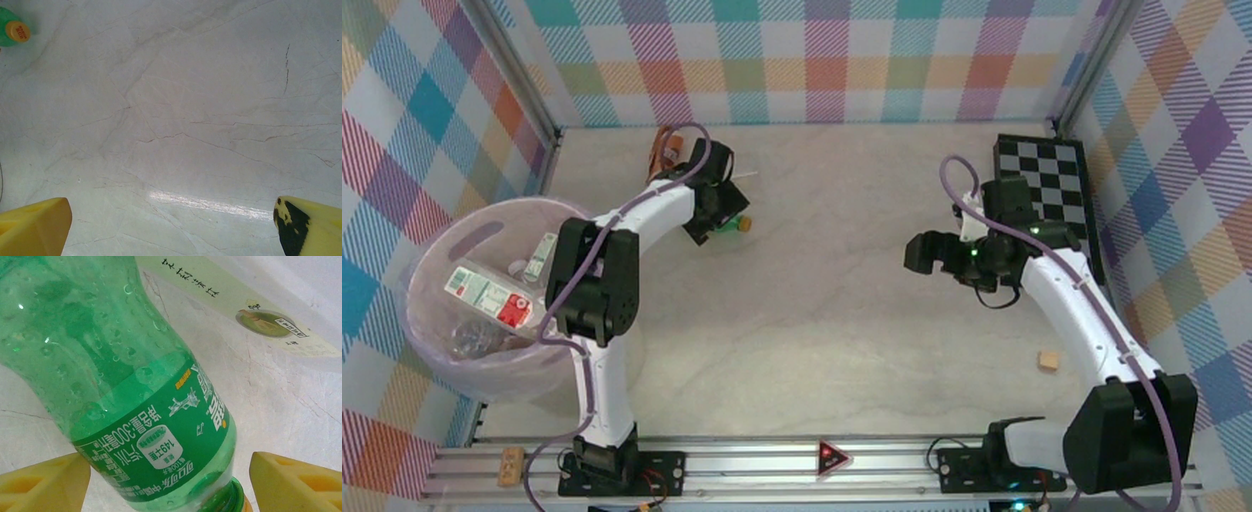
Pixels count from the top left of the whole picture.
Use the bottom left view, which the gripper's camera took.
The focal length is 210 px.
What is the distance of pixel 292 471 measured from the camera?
0.232 ft

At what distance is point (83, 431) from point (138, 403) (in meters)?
0.020

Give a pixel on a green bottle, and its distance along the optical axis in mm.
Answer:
[161,389], 66 mm

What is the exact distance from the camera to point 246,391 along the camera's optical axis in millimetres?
145

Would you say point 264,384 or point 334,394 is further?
point 334,394

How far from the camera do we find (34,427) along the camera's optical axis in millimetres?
107

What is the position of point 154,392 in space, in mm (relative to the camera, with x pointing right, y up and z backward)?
(-4, -2, -65)

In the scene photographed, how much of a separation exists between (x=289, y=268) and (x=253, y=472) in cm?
14.0

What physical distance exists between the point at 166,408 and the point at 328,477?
5.8 cm

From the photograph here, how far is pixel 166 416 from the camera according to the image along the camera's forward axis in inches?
2.63

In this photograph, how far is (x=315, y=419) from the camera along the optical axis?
0.558ft

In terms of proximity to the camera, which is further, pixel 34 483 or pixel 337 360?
pixel 337 360

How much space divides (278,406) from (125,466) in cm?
13.0

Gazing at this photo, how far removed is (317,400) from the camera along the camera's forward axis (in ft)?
0.552

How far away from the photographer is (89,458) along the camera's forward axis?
0.235 feet

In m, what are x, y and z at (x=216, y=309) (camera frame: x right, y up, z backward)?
(0.029, 0.046, -0.127)

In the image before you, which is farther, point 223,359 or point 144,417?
point 223,359

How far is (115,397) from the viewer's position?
65 millimetres
